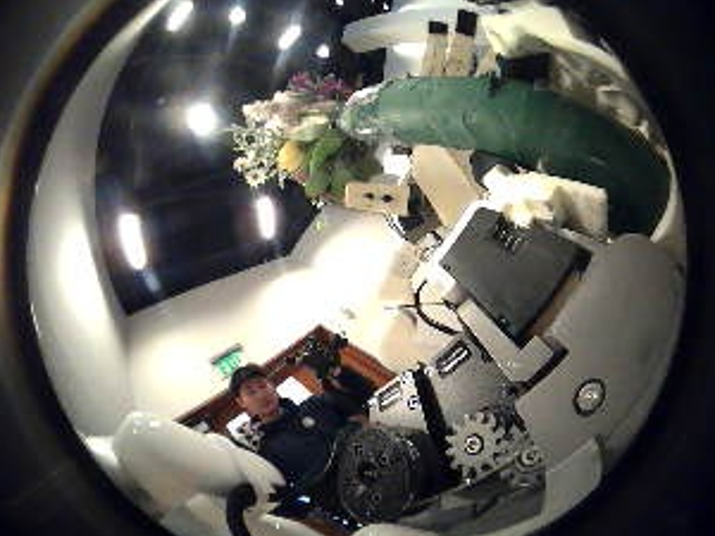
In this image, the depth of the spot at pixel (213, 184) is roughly 167 cm.
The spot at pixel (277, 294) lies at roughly 217 cm from the camera.
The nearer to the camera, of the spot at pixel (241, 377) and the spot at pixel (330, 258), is the spot at pixel (241, 377).
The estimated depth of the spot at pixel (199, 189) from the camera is 154 cm.
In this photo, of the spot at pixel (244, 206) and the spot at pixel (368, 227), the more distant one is the spot at pixel (368, 227).
